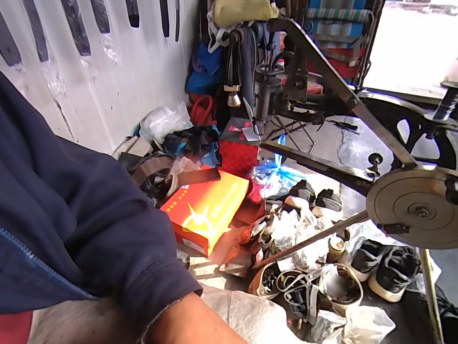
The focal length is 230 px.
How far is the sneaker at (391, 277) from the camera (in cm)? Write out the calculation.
Edges: (410, 247), (381, 297)
Real span across the view ≈ 17.3 cm
Span in the image = √((410 − 381)² + (297 − 247)²) = 58 px
Distance = focal length × real span / span in the image = 230 × 17.3 / 58 = 68.6 cm
